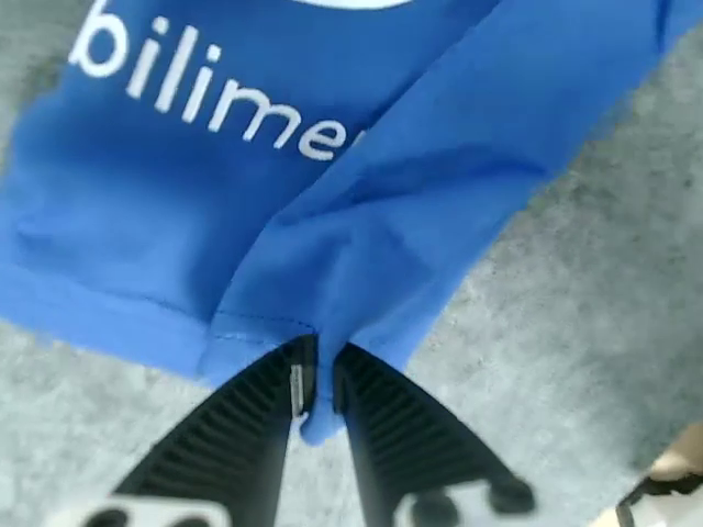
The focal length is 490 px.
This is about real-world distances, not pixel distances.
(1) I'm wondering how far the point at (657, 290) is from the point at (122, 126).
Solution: 0.18 m
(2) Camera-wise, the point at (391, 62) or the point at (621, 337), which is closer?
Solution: the point at (391, 62)
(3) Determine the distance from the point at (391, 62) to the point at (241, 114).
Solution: 0.04 m
